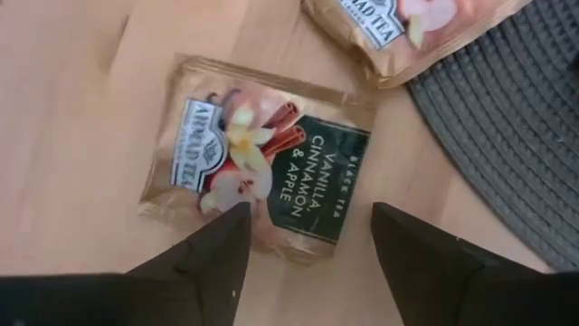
How far is the table located at column 73, row 108 from where the picture was taken? Answer in centimetres. 12 cm.
Please tell me the depth of pixel column 165, row 236 as seen from the camera. Answer in centimetres. 11 cm.
how far between the beige tea packet located at column 258, row 167 and the table located at column 73, row 108
Answer in centimetres. 8 cm.
what's the real distance pixel column 425, row 193 to pixel column 545, row 144
Answer in centimetres. 5 cm.
